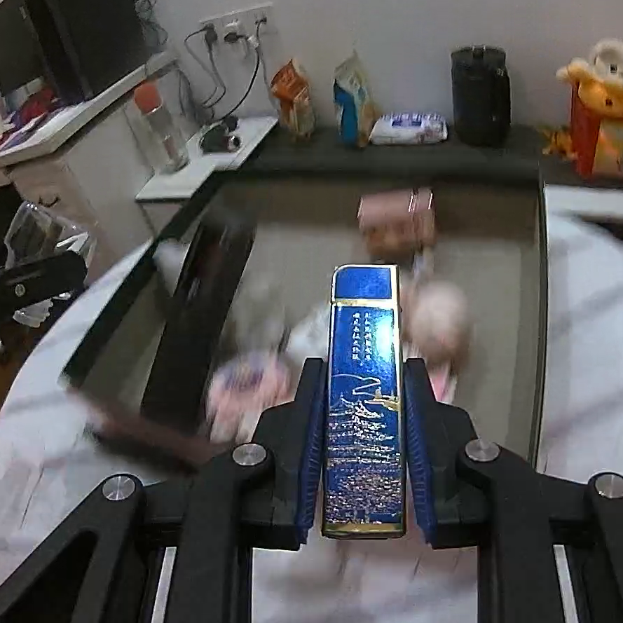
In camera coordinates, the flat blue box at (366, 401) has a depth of 3.9 in.
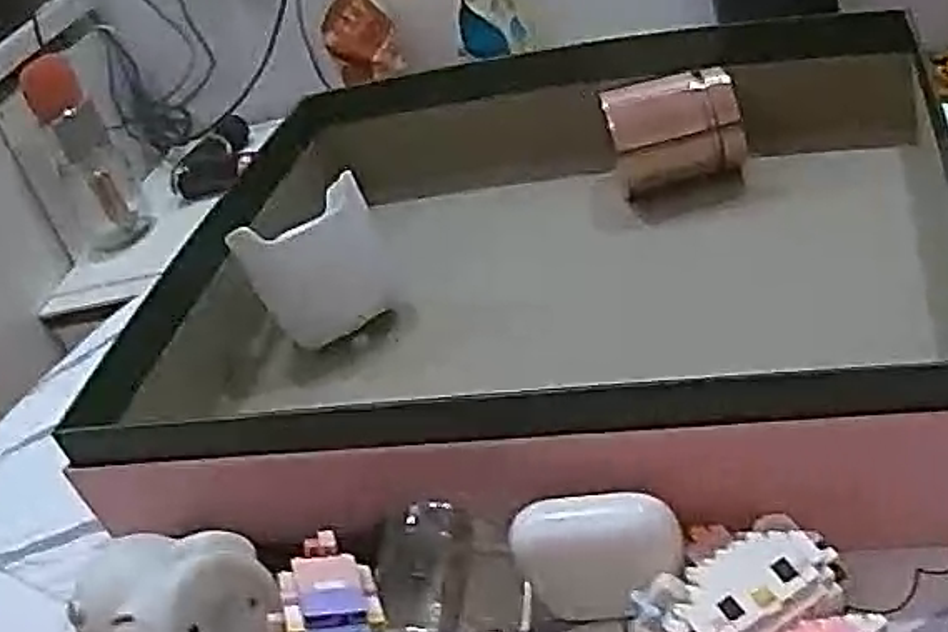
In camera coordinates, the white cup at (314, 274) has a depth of 14.2 in.
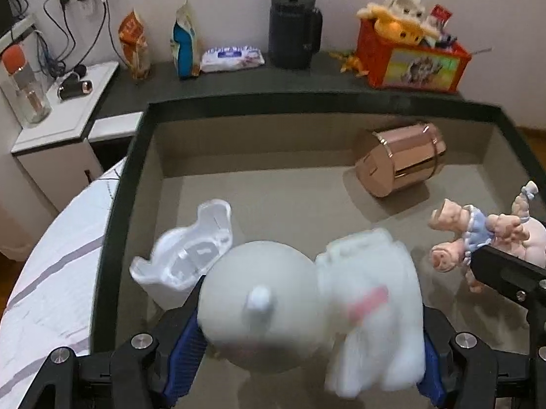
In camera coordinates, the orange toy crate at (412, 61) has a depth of 30.5 in.
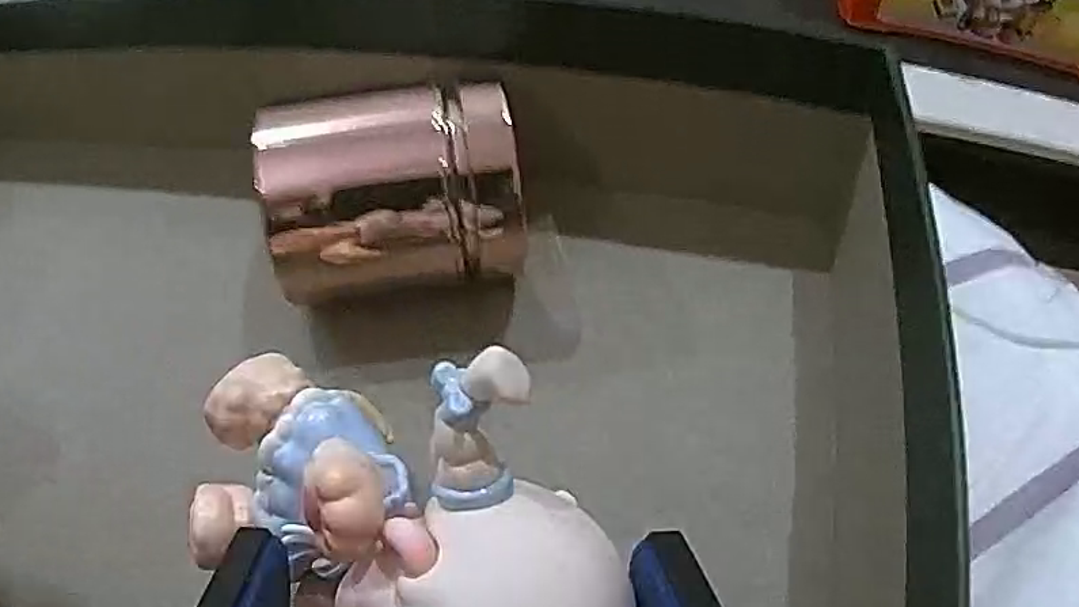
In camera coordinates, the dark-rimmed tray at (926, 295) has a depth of 4.8 in.
